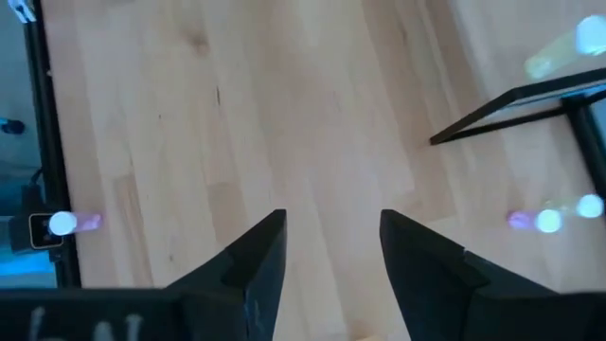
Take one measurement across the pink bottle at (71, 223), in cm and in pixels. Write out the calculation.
Real size ≈ 6.2 cm
Edge pixels: (48, 223), (100, 223)
Size in pixels = 100 - 48 = 52 px
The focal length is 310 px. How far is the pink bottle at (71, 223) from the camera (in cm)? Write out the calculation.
Depth = focal length × real size / size in pixels = 310 × 6.2 / 52 = 37.0 cm
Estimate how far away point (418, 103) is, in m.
0.444
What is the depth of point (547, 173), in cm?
43.0
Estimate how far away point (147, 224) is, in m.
0.419
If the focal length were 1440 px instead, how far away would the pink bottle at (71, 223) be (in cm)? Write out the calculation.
Depth = focal length × real size / size in pixels = 1440 × 6.2 / 52 = 171.7 cm
